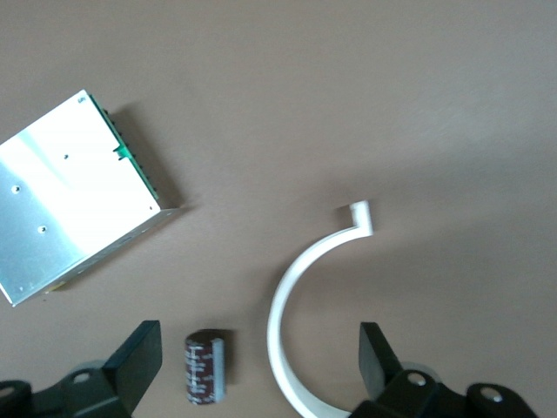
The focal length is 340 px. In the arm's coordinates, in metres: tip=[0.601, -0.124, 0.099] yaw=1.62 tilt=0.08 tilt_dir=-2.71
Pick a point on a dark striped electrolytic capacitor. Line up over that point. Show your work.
Dark striped electrolytic capacitor: at (205, 343)
Going straight down, the gripper lands at: (272, 288)
Gap right in the image ≈ -0.049 m
Gap up in the image ≈ -0.035 m
Image right, in the arm's axes = (cos(yaw), sin(yaw)) = (cos(1.62), sin(1.62)) = (-0.049, 0.999)
Image up, in the arm's axes = (-sin(yaw), cos(yaw)) = (-0.999, -0.049)
Move = gap right × image right + gap up × image up = -0.049 × (-0.049, 0.999) + (-0.035) × (-0.999, -0.049) = (0.037, -0.047) m
Target = tip + move = (0.601, -0.124) + (0.037, -0.047) = (0.638, -0.171) m
Distance to move = √(0.037² + (-0.047)²) = 0.060 m
Lined up already (within 0.02 m)? 0.060 ≥ 0.02, so no
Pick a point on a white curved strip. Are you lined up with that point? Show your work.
White curved strip: at (337, 239)
Going straight down, the gripper lands at: (272, 288)
Gap right in the image ≈ 0.049 m
Gap up in the image ≈ 0.042 m
Image right, in the arm's axes = (cos(yaw), sin(yaw)) = (cos(1.62), sin(1.62)) = (-0.049, 0.999)
Image up, in the arm's axes = (-sin(yaw), cos(yaw)) = (-0.999, -0.049)
Move = gap right × image right + gap up × image up = 0.049 × (-0.049, 0.999) + 0.042 × (-0.999, -0.049) = (-0.044, 0.047) m
Target = tip + move = (0.601, -0.124) + (-0.044, 0.047) = (0.557, -0.077) m
Distance to move = √((-0.044)² + 0.047²) = 0.064 m
Lined up (within 0.02 m)? 0.064 ≥ 0.02, so no
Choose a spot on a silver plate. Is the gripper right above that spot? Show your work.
Silver plate: at (78, 198)
Going straight down, the gripper lands at: (272, 288)
Gap right in the image ≈ -0.130 m
Gap up in the image ≈ 0.075 m
Image right, in the arm's axes = (cos(yaw), sin(yaw)) = (cos(1.62), sin(1.62)) = (-0.049, 0.999)
Image up, in the arm's axes = (-sin(yaw), cos(yaw)) = (-0.999, -0.049)
Move = gap right × image right + gap up × image up = -0.130 × (-0.049, 0.999) + 0.075 × (-0.999, -0.049) = (-0.069, -0.134) m
Target = tip + move = (0.601, -0.124) + (-0.069, -0.134) = (0.532, -0.258) m
Distance to move = √((-0.069)² + (-0.134)²) = 0.151 m
Lined up (within 0.02 m)? 0.151 ≥ 0.02, so no
